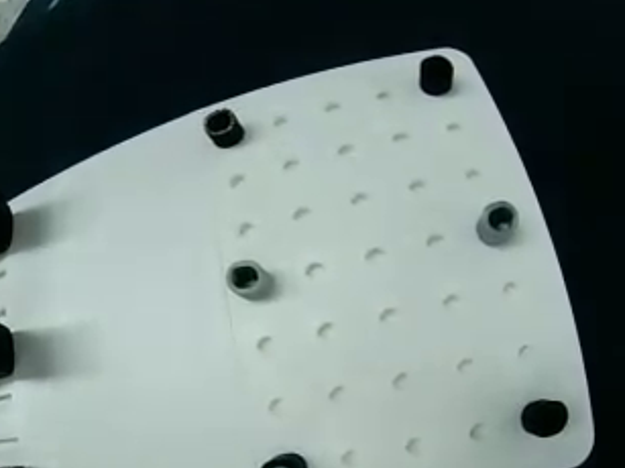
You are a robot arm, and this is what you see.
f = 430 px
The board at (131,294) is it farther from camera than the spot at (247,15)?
no
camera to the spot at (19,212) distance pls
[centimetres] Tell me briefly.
The spot at (19,212) lies at roughly 17.5 centimetres from the camera.
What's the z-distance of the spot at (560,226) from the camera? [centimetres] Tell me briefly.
The depth of the spot at (560,226) is 13.5 centimetres.
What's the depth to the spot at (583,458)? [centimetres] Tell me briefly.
From the lens, the spot at (583,458) is about 10.3 centimetres away.
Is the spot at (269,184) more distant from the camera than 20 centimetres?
no
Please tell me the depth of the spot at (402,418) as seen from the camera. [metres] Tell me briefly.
In this image, the depth of the spot at (402,418) is roughly 0.118 metres.
